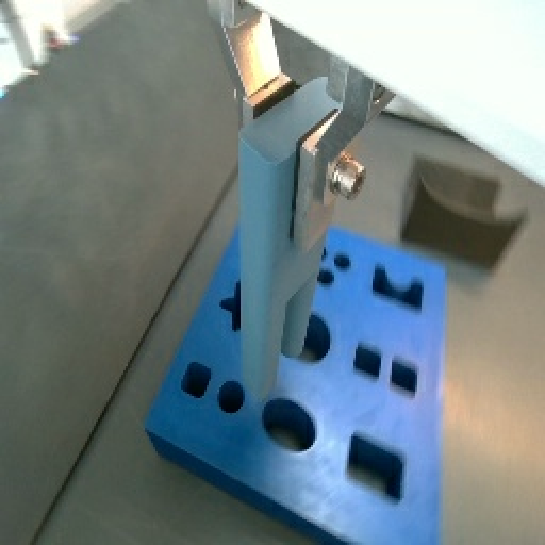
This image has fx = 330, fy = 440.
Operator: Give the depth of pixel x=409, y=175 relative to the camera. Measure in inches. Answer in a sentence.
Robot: Looking through the camera, pixel x=409, y=175 is about 20.4 inches away.
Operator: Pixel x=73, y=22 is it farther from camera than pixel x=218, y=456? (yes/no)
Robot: yes
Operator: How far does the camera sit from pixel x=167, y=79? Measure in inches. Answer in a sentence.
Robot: Pixel x=167, y=79 is at a depth of 17.1 inches.
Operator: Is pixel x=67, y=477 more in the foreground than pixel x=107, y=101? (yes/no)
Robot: yes
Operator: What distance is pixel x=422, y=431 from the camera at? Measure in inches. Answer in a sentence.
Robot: The scene depth at pixel x=422, y=431 is 10.7 inches.
